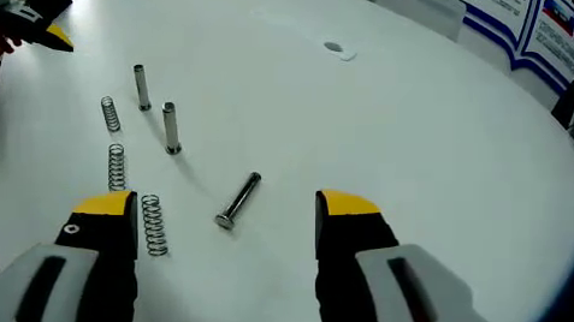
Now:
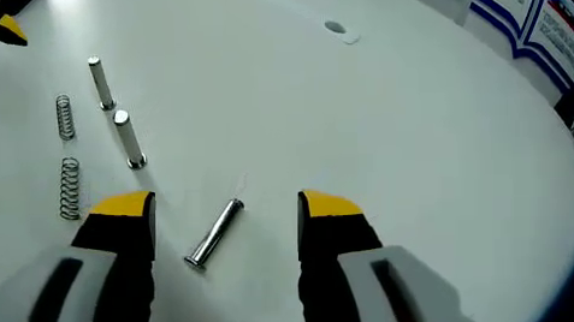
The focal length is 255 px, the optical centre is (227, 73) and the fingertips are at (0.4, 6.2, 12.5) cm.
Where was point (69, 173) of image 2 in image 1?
[116, 156]
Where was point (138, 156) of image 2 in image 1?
[176, 143]
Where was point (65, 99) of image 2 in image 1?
[109, 99]
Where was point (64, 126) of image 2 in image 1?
[110, 121]
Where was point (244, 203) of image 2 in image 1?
[261, 176]
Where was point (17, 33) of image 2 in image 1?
[65, 40]
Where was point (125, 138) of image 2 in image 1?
[168, 126]
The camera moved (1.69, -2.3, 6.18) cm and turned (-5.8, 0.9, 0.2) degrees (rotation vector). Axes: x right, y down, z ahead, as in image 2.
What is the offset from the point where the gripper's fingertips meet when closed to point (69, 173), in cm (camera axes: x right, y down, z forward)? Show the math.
In image 1: (116, 156)
Lens distortion: too large to triangulate
Depth by eye ≈ 17.4 cm
Right of the camera ≈ -13.4 cm
Down from the camera ≈ 8.5 cm
From the fingertips = (right, down, depth) - fingertips = (-13.4, 8.5, 17.4) - (0.4, 6.2, 12.5) = (-13.8, 2.3, 4.9) cm
If I closed now, would that point be between the fingertips? no
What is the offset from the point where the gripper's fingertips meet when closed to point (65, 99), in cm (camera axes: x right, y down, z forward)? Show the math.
In image 1: (109, 99)
Lens distortion: too large to triangulate
Depth by eye ≈ 23.1 cm
Right of the camera ≈ -17.2 cm
Down from the camera ≈ 2.7 cm
From the fingertips = (right, down, depth) - fingertips = (-17.2, 2.7, 23.1) - (0.4, 6.2, 12.5) = (-17.6, -3.5, 10.6) cm
If I closed now, would that point be between the fingertips? no
